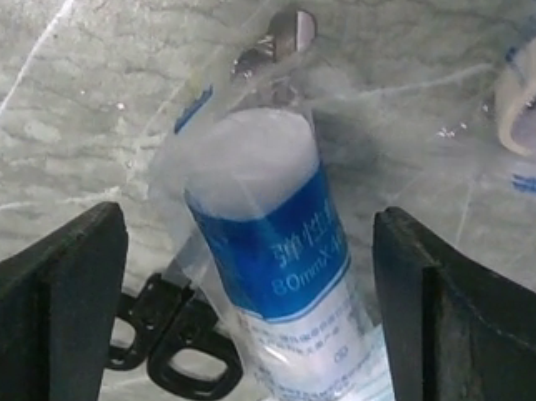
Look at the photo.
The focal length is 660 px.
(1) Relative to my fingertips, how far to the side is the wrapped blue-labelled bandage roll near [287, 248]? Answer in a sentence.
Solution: The arm's lateral step to align the jaws with the wrapped blue-labelled bandage roll near [287, 248] is 0.6 centimeters to the right.
